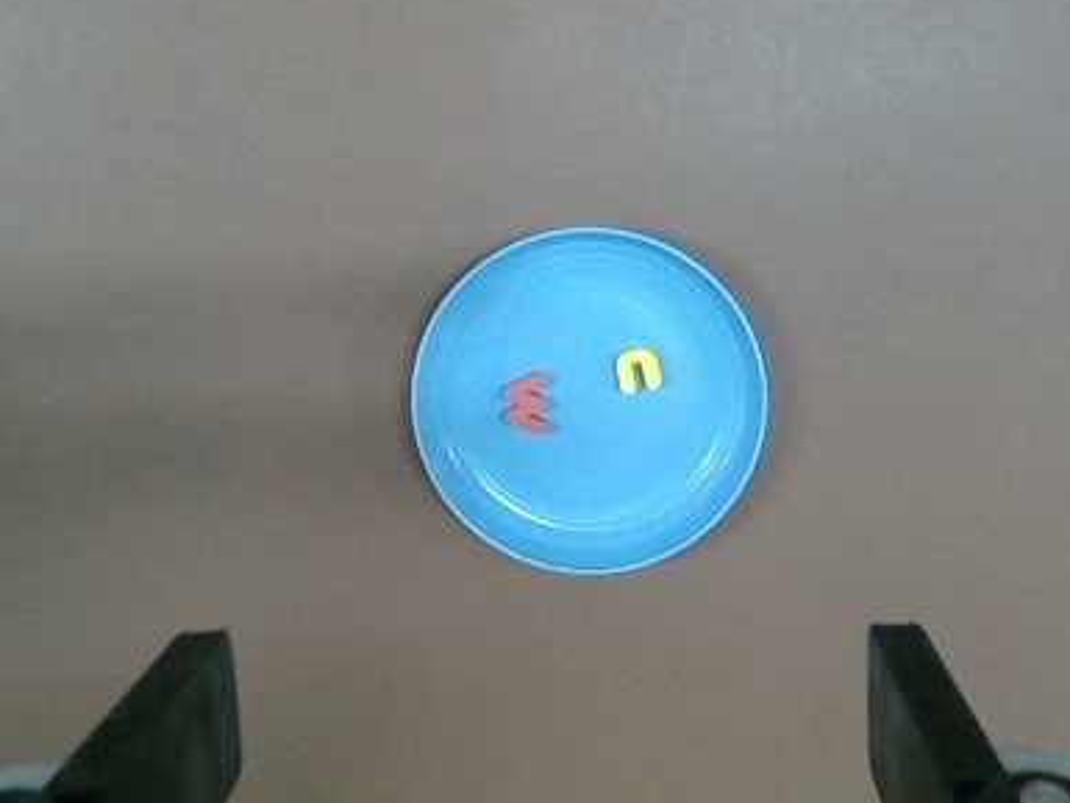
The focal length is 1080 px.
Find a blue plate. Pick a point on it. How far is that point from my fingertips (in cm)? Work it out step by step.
Where the fingertips would meet: pixel (554, 643), depth ≈ 16.4 cm
Blue plate: pixel (593, 379), depth ≈ 61.4 cm
Ahead = object depth - fingertip depth = 61.4 - 16.4 = 45.0 cm
Right of the fingertips ≈ -0.8 cm
Down from the fingertips ≈ 1.3 cm
Distance = √(ahead² + right² + down²) = √(45.0² + (-0.8)² + 1.3²) = 45.0 cm
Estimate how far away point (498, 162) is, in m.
0.607
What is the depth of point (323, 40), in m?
0.600
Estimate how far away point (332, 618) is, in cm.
63.7
